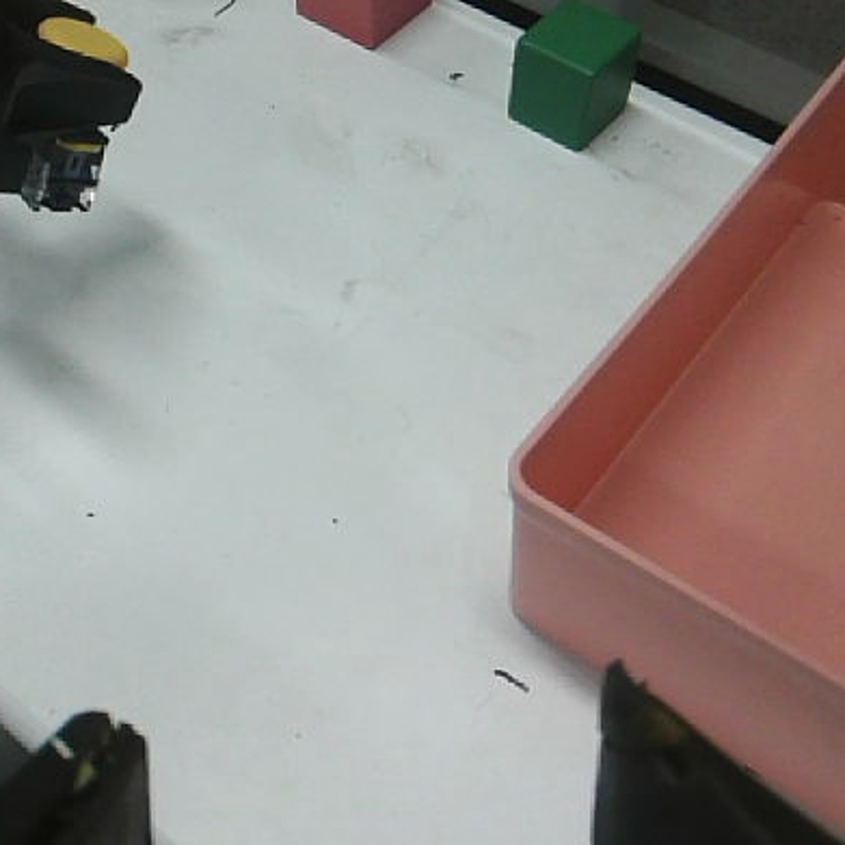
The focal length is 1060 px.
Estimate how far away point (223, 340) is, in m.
0.515
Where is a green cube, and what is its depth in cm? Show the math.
Location: (578, 61)
Edge pixels: (517, 44), (625, 98)
Apparent span = sqrt((625 - 517)^2 + (98 - 44)^2) = 121 px
Actual span ≈ 6.7 cm
Distance = focal length * actual span / apparent span = 1060 * 6.7 / 121 = 58.7 cm
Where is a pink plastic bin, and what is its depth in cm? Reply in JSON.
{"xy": [779, 500], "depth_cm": 45.7}
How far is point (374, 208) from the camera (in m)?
0.561
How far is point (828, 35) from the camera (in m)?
0.511
